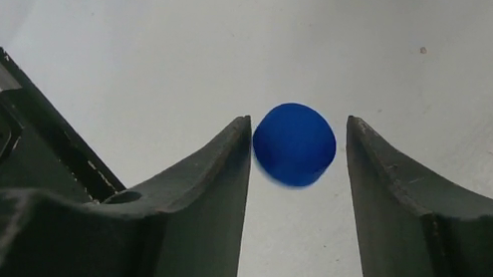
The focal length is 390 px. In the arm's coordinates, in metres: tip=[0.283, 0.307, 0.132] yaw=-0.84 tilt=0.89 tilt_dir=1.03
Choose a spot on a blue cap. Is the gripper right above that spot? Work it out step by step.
Blue cap: at (294, 143)
Going straight down, the gripper lands at: (302, 123)
Error right in the image ≈ -0.001 m
Error up in the image ≈ -0.007 m
Image right, in the arm's axes = (cos(yaw), sin(yaw)) = (cos(-0.84), sin(-0.84)) = (0.667, -0.745)
Image up, in the arm's axes = (-sin(yaw), cos(yaw)) = (0.745, 0.667)
Move = error right × image right + error up × image up = -0.001 × (0.667, -0.745) + (-0.007) × (0.745, 0.667) = (-0.006, -0.004) m
Goal = tip + move = (0.283, 0.307) + (-0.006, -0.004) = (0.277, 0.303) m
Distance to move = √((-0.006)² + (-0.004)²) = 0.007 m
Lined up (within 0.02 m)? 0.007 < 0.02, so yes
